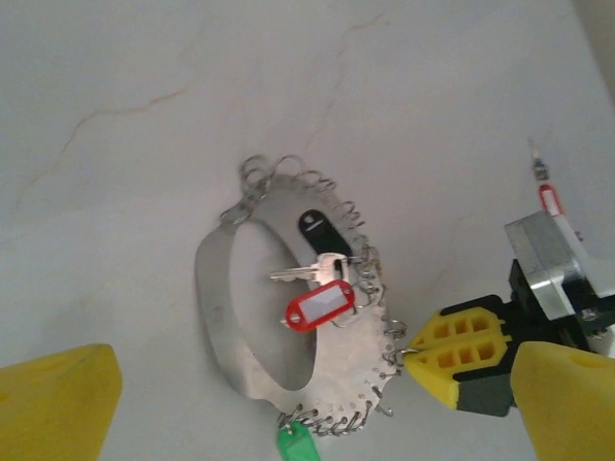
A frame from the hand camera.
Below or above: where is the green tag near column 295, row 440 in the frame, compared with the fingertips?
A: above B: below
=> B
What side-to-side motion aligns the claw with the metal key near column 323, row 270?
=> 0.7cm to the right
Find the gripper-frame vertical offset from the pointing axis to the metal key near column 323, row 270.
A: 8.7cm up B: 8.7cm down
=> B
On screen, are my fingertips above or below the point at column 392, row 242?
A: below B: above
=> A
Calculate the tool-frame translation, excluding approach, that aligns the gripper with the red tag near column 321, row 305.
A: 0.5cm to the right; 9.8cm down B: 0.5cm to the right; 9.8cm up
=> A
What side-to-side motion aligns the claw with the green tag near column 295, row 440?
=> 1.1cm to the left
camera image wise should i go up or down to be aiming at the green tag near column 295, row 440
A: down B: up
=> A
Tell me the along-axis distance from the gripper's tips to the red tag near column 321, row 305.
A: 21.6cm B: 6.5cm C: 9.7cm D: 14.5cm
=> D
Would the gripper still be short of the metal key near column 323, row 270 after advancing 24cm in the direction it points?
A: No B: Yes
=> A
